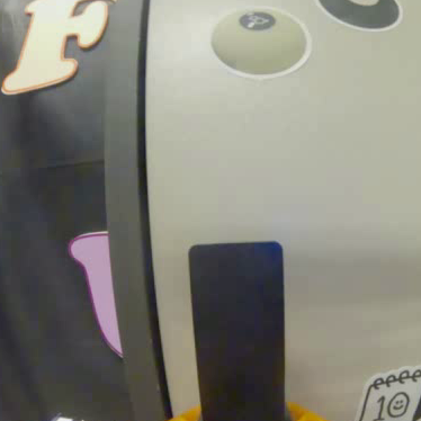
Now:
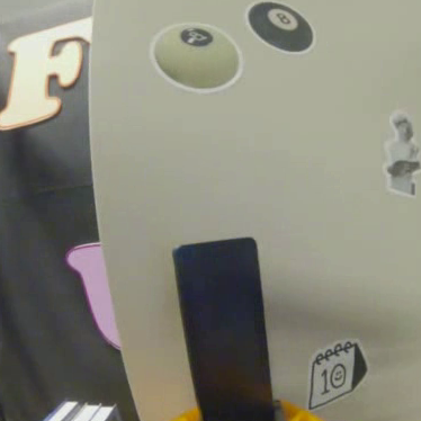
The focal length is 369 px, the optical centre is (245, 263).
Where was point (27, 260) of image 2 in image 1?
[25, 245]
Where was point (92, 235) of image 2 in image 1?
[100, 223]
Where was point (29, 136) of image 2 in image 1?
[39, 103]
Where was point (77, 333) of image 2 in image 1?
[76, 333]
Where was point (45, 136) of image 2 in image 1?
[57, 104]
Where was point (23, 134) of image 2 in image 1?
[31, 100]
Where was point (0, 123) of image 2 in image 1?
[7, 87]
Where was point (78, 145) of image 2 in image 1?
[92, 115]
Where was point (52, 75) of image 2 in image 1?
[70, 36]
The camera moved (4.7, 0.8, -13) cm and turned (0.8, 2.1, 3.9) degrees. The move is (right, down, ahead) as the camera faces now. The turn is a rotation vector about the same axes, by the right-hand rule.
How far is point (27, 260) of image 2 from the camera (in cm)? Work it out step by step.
In image 1: (25, 245)
Lens distortion: too large to triangulate
Estimated depth ≈ 73.6 cm
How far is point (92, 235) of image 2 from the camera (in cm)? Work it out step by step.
In image 1: (100, 223)
Lens distortion: too large to triangulate
Estimated depth ≈ 74.4 cm
